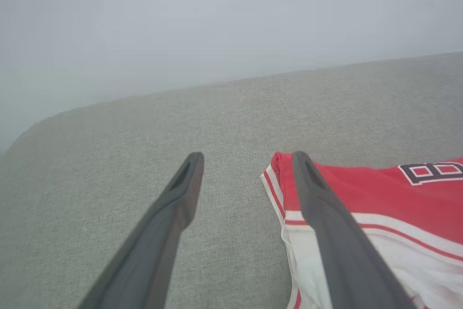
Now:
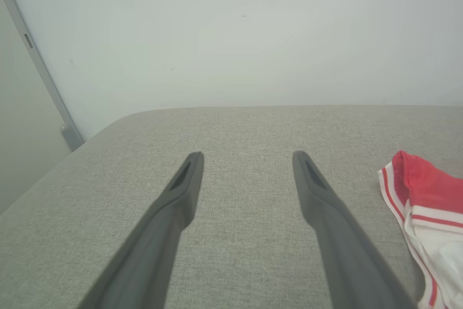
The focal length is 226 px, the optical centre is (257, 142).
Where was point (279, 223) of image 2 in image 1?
[246, 242]
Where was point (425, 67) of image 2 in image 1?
[358, 20]
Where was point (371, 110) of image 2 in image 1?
[314, 80]
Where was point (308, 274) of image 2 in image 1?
[284, 292]
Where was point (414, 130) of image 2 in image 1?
[357, 99]
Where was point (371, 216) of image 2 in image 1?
hidden
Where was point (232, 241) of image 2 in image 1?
[201, 277]
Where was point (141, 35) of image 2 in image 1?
[20, 14]
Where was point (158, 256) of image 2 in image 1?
on the gripper
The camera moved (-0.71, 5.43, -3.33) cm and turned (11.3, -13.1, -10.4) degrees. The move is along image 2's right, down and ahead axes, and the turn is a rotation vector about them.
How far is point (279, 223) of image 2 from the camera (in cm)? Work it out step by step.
In image 1: (246, 242)
Lens distortion: small
Corrected for the turn = (246, 242) rotated by (-11.3, 13.1, 10.4) degrees = (275, 303)
Shift in y = 303 - 223 = 80 px
Pixels from centre = 303 - 142 = 161 px
Depth = (focal length · move down - pixels from centre · move ahead) / shift = (226 · 5.43 - 161 · (-3.33)) / 80 = (1227.18 - (-536.13)) / 80 = 1763.31 / 80 = 22.0 cm
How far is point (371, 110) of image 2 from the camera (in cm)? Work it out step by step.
In image 1: (314, 80)
Lens distortion: small
Corrected for the turn = (314, 80) rotated by (-11.3, 13.1, 10.4) degrees = (378, 139)
Shift in y = 139 - 110 = 29 px
Pixels from centre = 139 - 142 = -3 px
Depth = (focal length · move down - pixels from centre · move ahead) / shift = (226 · 5.43 - (-3) · (-3.33)) / 29 = (1227.18 - 9.99) / 29 = 1217.19 / 29 = 42.0 cm
